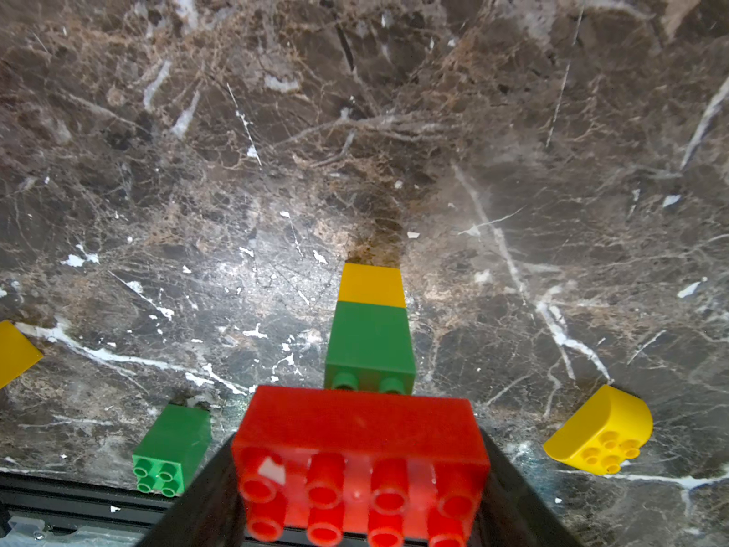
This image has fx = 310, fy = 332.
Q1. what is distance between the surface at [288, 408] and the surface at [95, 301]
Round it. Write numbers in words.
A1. Eighteen centimetres.

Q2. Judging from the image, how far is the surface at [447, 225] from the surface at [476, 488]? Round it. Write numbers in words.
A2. Eleven centimetres.

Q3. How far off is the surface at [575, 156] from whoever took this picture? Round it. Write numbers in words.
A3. Fifteen centimetres.

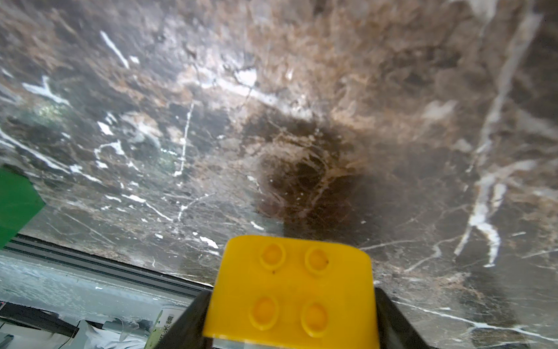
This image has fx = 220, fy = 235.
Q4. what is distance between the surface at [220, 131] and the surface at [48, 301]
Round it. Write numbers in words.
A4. Sixty-two centimetres.

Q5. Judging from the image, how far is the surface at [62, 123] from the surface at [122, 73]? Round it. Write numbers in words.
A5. Five centimetres.

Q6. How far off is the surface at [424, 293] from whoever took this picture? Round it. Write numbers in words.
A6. Sixteen centimetres.

